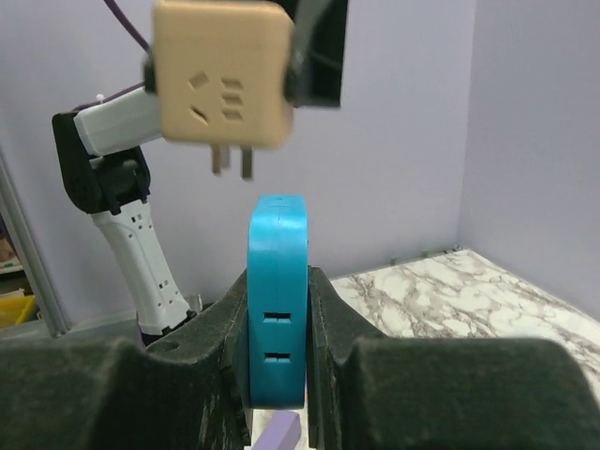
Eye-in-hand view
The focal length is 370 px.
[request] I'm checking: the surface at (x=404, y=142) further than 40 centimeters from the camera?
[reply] Yes.
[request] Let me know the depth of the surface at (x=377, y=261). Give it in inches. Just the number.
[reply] 40.2
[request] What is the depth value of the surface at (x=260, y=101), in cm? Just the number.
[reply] 15.3
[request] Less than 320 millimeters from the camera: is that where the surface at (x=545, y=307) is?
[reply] No.
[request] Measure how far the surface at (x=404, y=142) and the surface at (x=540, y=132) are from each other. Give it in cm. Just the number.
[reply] 28.9
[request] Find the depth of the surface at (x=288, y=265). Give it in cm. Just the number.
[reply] 9.6
